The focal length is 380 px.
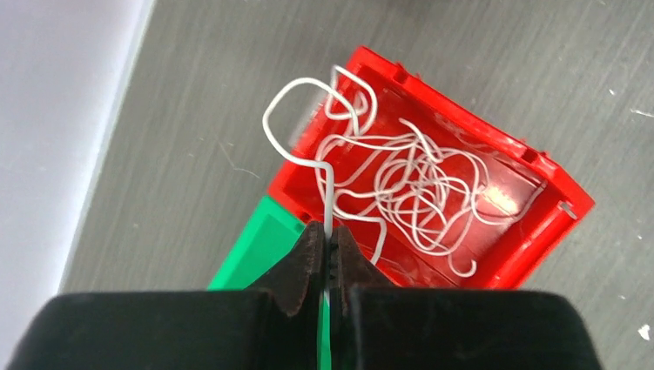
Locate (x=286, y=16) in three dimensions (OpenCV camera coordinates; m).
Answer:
(-0.036, -0.152, 0.339)

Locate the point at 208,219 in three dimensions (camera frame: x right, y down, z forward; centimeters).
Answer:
(-12.0, 3.5, 38.4)

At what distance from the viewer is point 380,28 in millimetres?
311

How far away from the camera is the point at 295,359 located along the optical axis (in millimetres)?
57

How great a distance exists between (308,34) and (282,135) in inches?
3.64

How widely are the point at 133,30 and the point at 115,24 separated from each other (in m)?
0.02

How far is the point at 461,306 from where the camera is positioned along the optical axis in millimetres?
34

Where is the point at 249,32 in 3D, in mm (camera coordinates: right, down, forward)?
(-73, -143, 353)

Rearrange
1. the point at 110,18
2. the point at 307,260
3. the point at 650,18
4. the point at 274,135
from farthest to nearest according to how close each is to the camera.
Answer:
the point at 110,18
the point at 274,135
the point at 650,18
the point at 307,260

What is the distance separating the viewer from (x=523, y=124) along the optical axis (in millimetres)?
279

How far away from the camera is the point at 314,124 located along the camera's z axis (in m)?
0.25

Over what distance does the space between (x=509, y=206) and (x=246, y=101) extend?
0.25 metres

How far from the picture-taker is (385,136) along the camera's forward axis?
312mm

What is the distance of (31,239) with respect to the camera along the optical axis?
422 mm

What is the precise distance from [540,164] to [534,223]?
0.06 meters

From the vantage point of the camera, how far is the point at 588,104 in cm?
26.4

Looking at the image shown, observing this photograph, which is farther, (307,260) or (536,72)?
(536,72)

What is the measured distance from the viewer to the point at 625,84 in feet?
0.84

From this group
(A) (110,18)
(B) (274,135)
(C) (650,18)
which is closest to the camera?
(C) (650,18)

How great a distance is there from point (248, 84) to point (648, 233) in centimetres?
34.1

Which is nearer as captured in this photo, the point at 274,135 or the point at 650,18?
the point at 650,18

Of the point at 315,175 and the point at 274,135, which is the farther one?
the point at 274,135

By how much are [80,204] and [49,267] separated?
91mm
